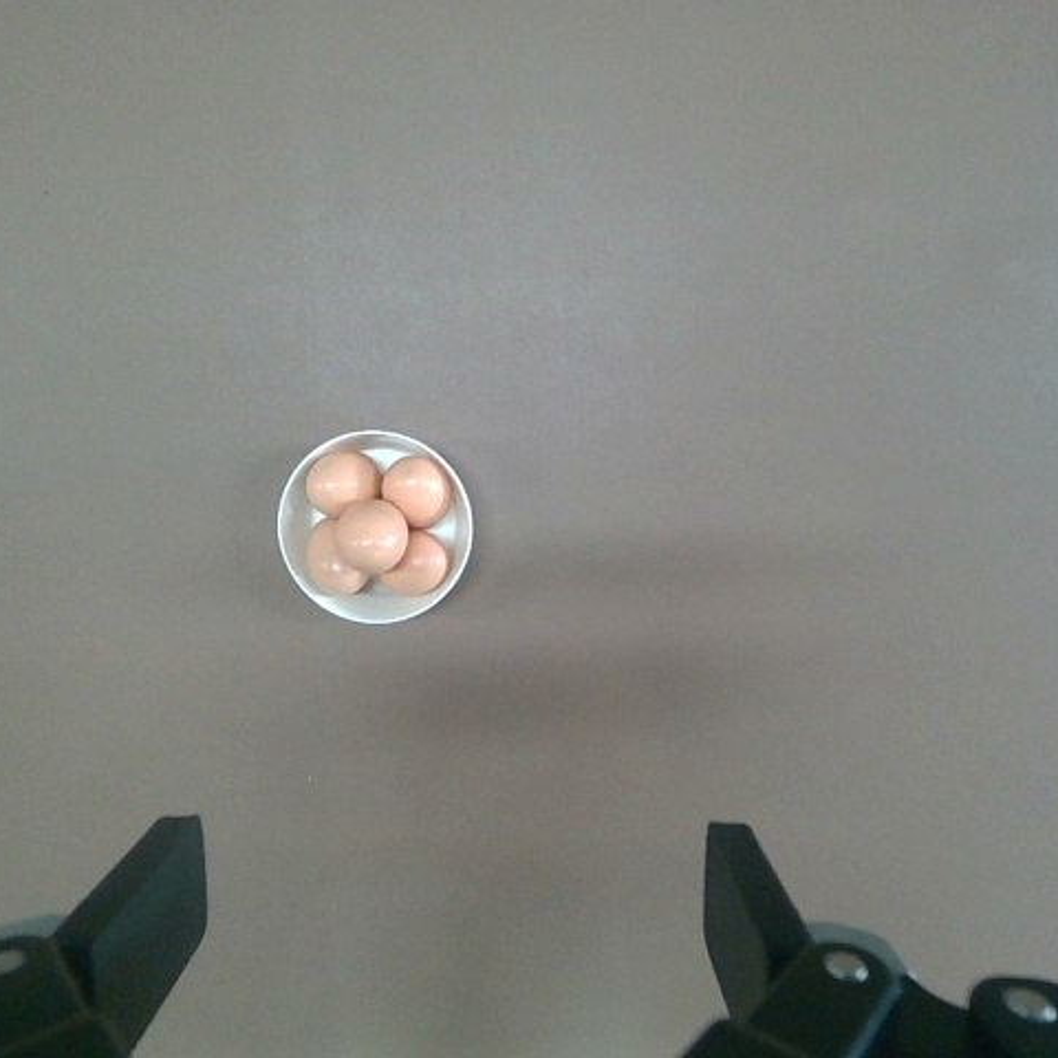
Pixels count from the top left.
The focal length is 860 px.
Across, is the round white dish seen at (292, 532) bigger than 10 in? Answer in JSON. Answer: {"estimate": false}
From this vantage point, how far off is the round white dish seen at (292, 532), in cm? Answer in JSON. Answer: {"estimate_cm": 53.3}
